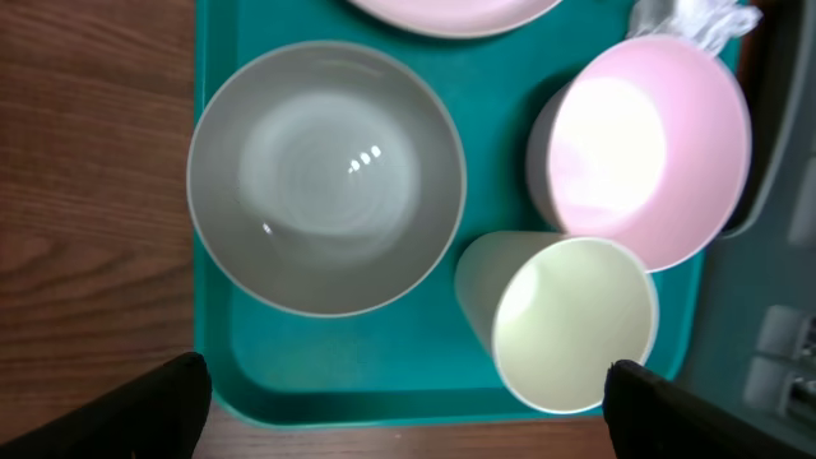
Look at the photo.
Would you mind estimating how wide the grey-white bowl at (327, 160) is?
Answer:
4.7 inches
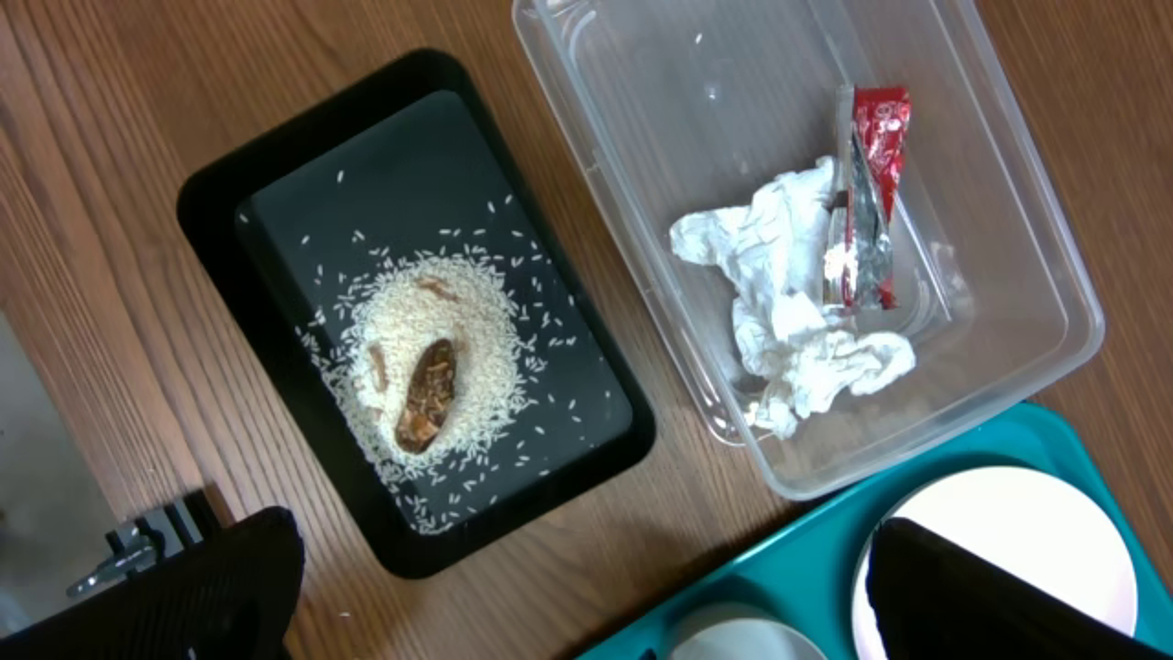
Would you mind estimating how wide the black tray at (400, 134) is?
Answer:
7.6 inches
